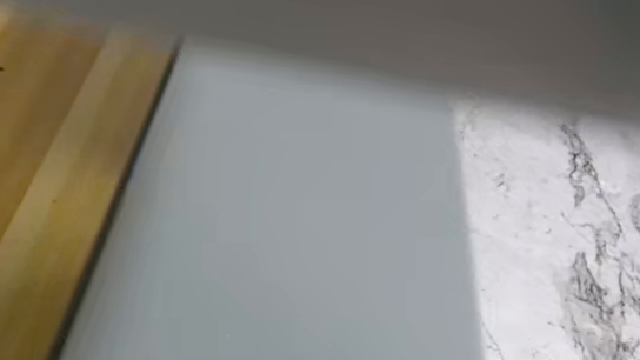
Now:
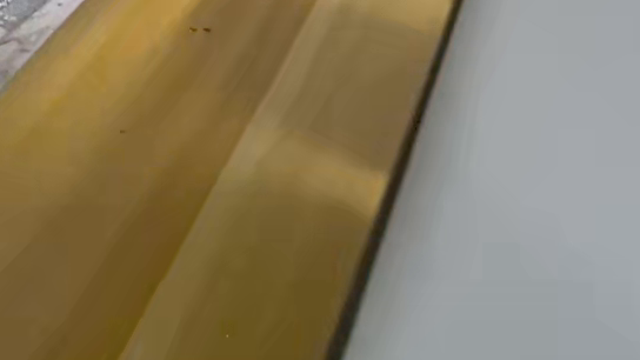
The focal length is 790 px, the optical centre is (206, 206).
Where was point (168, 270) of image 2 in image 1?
out of view
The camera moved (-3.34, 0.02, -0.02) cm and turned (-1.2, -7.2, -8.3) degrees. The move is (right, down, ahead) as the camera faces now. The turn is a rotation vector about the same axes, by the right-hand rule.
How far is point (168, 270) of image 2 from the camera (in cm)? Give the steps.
In image 1: out of view, so can't triangulate
Estimated depth ≈ 21.6 cm
